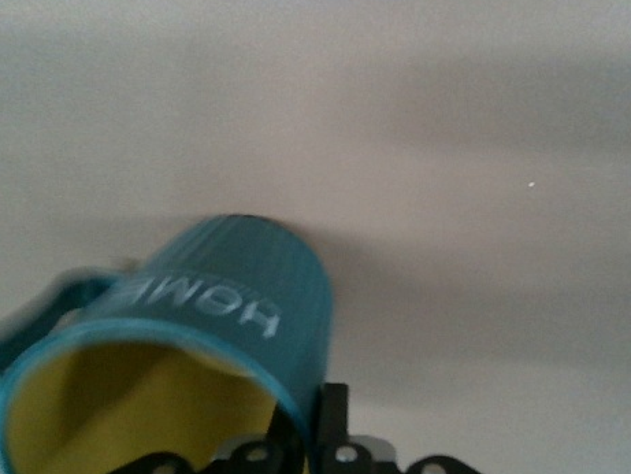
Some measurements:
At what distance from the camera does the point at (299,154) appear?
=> 19.8 centimetres
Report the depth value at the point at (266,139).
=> 19.7 centimetres
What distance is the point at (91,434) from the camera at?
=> 17.2 centimetres
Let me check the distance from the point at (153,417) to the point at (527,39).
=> 18.3 centimetres
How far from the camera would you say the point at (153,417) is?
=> 19.3 centimetres
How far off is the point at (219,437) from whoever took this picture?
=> 19.8 centimetres
